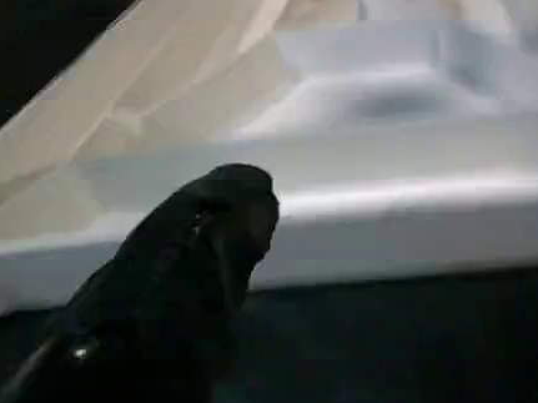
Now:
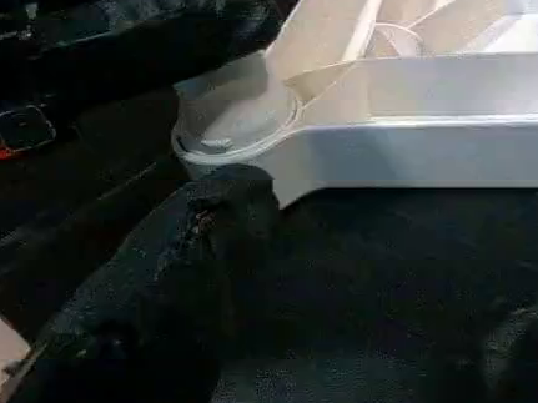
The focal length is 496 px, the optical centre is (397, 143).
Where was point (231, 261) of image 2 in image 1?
on the gripper
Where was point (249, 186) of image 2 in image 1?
on the gripper
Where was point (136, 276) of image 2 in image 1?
on the gripper
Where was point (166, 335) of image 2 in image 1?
on the gripper
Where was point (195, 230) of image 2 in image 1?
on the gripper
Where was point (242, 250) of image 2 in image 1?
on the gripper
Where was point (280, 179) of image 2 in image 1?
out of view
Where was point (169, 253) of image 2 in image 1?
on the gripper
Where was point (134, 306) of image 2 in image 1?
on the gripper
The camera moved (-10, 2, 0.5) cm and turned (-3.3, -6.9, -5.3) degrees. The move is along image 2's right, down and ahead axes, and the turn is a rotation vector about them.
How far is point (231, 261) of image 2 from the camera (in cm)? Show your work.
In image 1: it moves with the camera, so can't triangulate
Depth by eye ≈ 8.0 cm
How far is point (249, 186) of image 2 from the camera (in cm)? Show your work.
In image 1: it moves with the camera, so can't triangulate
Depth by eye ≈ 8.8 cm
